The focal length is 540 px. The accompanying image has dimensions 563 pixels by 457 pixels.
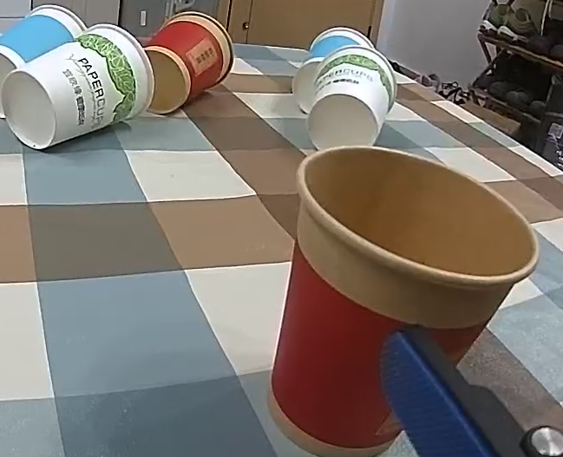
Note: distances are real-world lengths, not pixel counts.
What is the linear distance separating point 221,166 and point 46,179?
0.405 ft

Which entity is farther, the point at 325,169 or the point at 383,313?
the point at 325,169

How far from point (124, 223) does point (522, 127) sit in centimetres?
221.5

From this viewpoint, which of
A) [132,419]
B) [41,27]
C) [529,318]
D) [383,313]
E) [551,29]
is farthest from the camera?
[551,29]

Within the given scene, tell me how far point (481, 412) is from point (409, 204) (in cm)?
11.9

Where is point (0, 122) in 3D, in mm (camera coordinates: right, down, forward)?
(-211, -79, 359)

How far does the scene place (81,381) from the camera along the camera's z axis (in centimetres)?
18.4

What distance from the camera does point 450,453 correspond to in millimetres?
86

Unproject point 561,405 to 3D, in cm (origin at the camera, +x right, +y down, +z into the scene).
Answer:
(14.0, 8.7, 22.5)

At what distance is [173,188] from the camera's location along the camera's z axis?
1.084ft

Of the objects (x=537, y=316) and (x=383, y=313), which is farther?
(x=537, y=316)

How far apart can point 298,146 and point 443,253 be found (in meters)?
0.255

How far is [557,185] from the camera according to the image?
502 mm

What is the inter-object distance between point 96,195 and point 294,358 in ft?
0.609

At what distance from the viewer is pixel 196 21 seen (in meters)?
0.465

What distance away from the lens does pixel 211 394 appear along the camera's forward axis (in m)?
0.196

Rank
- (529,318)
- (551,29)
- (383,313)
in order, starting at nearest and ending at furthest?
(383,313) < (529,318) < (551,29)

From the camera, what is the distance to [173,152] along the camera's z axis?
0.377 meters

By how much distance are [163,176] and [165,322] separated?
0.462 feet

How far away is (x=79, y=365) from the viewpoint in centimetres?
19.0

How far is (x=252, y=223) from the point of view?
0.314 m

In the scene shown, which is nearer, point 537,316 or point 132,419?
point 132,419

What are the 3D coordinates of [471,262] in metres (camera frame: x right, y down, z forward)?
(0.068, 0.013, 0.183)
